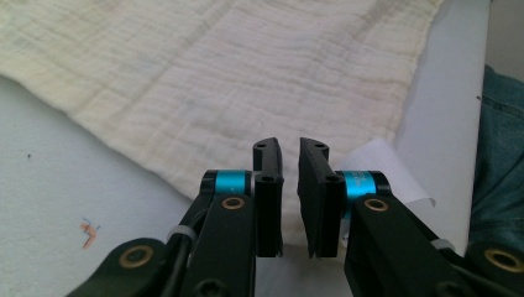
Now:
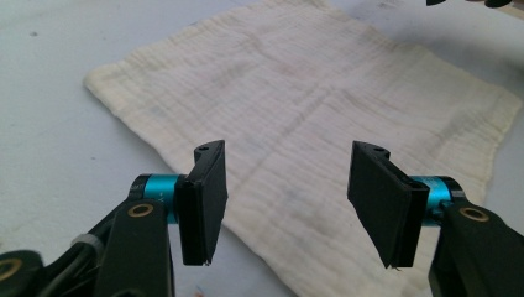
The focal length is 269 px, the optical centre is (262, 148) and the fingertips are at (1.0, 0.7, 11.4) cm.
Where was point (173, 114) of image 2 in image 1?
[45, 44]
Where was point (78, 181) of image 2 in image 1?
out of view
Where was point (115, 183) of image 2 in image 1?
out of view
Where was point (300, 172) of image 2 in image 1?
[204, 80]
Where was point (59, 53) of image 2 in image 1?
out of view
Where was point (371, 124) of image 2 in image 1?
[288, 20]
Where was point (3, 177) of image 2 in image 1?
out of view
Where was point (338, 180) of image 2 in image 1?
[248, 80]
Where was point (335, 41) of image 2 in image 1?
out of view
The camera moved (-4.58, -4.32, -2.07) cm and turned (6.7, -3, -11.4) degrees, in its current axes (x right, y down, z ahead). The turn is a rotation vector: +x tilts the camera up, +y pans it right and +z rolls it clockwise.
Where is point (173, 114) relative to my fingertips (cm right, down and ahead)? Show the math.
Same point in image 1: (45, 44)
Lens distortion: small
Without the rotation = (45, 44) rotated by (-6.7, 3, 11.4) degrees = (96, 46)
Shift in x = 96 - 173 = -77 px
Pixels from centre = 96 - 262 = -166 px
Depth = (focal length * move right - pixels from centre * move ahead) / shift = (269 * (-4.58) - (-166) * (-2.07)) / (-77) = (-1232.02 - 343.62) / (-77) = -1575.64 / (-77) = 20.5 cm
Right of the camera = (x - centre x) * depth / focal length = (173 - 262) * 20.5 / 269 = -6.8 cm
Down from the camera = (y - centre y) * depth / focal length = (114 - 148) * 20.5 / 269 = -2.6 cm
Offset = (right, down, depth) - fingertips = (-6.8, -2.6, 20.5) - (1.0, 0.7, 11.4) = (-7.8, -3.3, 9.1) cm
Between the fingers? no
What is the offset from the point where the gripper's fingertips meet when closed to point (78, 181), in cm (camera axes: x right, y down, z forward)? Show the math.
Same point in image 1: out of view, so can't triangulate
Depth ~ 16.1 cm
Right of the camera = (x - centre x) * depth / focal length = (78 - 262) * 16.1 / 269 = -11.0 cm
Down from the camera = (y - centre y) * depth / focal length = (181 - 148) * 16.1 / 269 = 2.0 cm
Offset = (right, down, depth) - fingertips = (-11.0, 2.0, 16.1) - (1.0, 0.7, 11.4) = (-12.0, 1.3, 4.7) cm
Between the fingers? no
